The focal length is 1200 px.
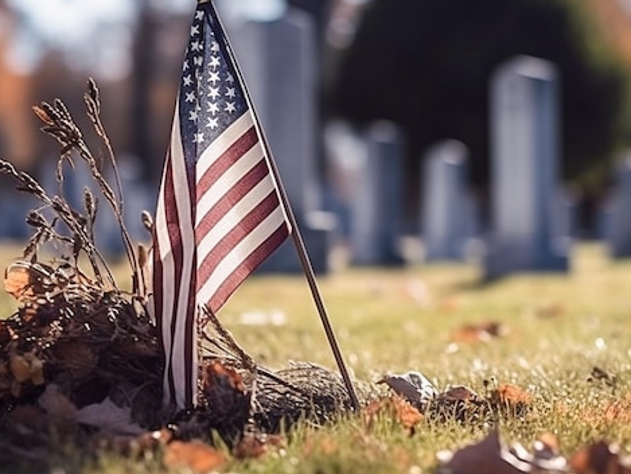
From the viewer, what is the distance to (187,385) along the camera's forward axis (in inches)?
115

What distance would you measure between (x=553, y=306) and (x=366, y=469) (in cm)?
531

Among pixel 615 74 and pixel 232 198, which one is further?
pixel 615 74

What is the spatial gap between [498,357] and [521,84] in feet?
34.1

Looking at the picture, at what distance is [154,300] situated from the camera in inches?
119

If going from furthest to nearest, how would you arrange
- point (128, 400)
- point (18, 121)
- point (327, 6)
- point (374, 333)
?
point (18, 121)
point (327, 6)
point (374, 333)
point (128, 400)

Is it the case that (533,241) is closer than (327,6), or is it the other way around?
(533,241)

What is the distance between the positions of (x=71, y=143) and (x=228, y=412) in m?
0.85

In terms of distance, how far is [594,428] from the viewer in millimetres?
2854

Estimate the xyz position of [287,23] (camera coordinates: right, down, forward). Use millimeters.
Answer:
(-302, -2276, 12749)

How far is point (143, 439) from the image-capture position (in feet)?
8.48

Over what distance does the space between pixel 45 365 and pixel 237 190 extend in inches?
26.3

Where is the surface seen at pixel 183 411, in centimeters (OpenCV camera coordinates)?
(-32, 42, 290)

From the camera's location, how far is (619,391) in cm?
358

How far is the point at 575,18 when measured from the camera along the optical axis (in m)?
32.6

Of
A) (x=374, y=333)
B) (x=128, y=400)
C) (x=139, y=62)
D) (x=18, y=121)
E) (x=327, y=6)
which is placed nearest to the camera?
(x=128, y=400)

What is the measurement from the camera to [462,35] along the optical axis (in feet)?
105

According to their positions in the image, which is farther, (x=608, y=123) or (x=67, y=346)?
(x=608, y=123)

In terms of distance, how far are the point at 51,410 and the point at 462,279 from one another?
10.7 m

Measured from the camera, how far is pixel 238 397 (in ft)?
9.30

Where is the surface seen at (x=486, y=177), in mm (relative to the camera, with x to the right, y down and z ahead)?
(4398, -1541, 30732)

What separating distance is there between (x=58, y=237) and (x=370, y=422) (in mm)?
981

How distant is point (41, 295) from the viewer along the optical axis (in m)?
3.20
